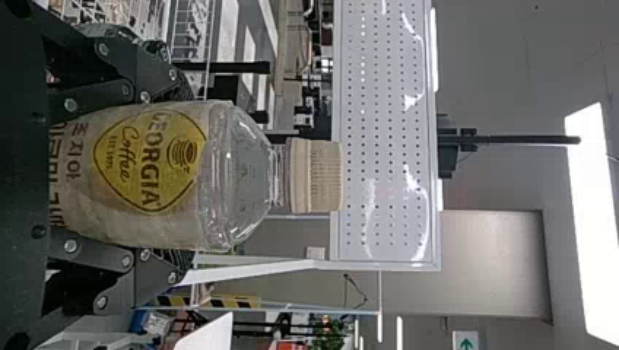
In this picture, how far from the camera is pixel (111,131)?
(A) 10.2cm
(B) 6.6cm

A

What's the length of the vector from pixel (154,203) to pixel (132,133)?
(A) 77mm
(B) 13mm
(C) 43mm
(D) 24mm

D

